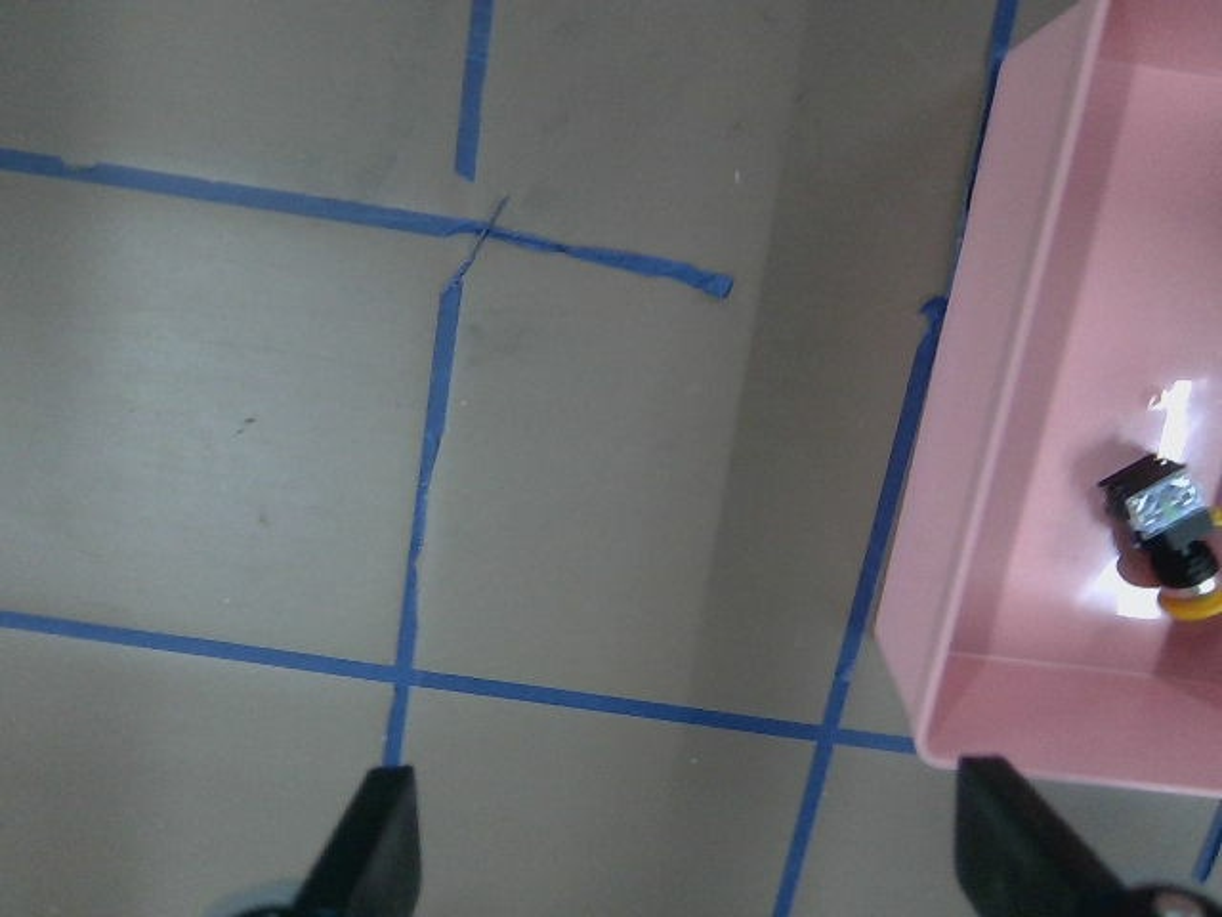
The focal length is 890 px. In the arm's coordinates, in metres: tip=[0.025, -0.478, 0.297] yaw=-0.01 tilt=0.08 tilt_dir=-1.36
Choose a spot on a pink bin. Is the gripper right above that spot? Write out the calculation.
Pink bin: pixel (1079, 358)
Spot straight below the gripper: (632, 471)
Error right in the image: about 0.222 m
Error up in the image: about 0.053 m
Image right, in the arm's axes = (cos(yaw), sin(yaw)) = (cos(-0.01), sin(-0.01)) = (1.000, -0.010)
Image up, in the arm's axes = (-sin(yaw), cos(yaw)) = (0.010, 1.000)
Move = error right * image right + error up * image up = 0.222 * (1.000, -0.010) + 0.053 * (0.010, 1.000) = (0.223, 0.051) m
New position = tip + move = (0.025, -0.478) + (0.223, 0.051) = (0.248, -0.427) m
Length of the move = sqrt(0.223^2 + 0.051^2) = 0.229 m
Lined up (within 0.02 m)? 0.229 >= 0.02, so no
